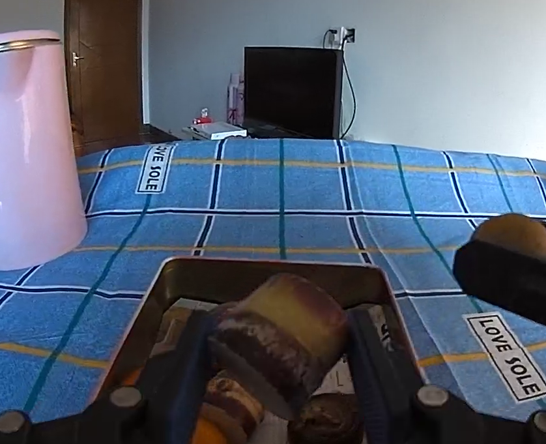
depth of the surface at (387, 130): 1.66 meters.
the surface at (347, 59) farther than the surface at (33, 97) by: 1.46 meters.
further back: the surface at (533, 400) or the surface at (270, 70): The surface at (270, 70).
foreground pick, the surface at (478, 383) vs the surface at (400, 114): The surface at (478, 383).
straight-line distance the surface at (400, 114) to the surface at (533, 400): 1.56 meters.
